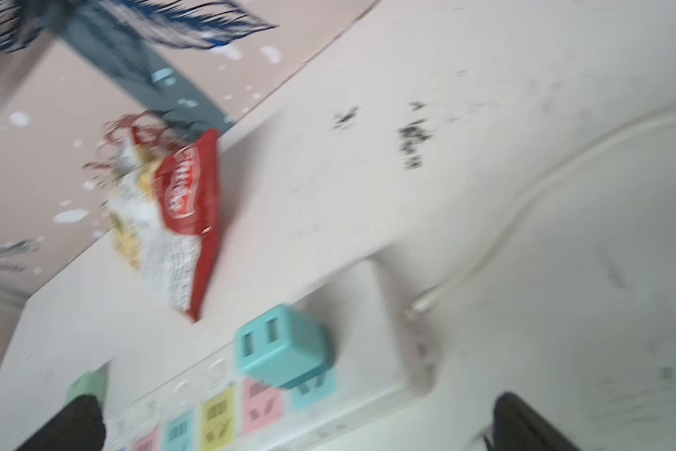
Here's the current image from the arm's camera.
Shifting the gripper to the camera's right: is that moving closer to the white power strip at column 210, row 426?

no

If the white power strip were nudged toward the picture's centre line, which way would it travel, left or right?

right

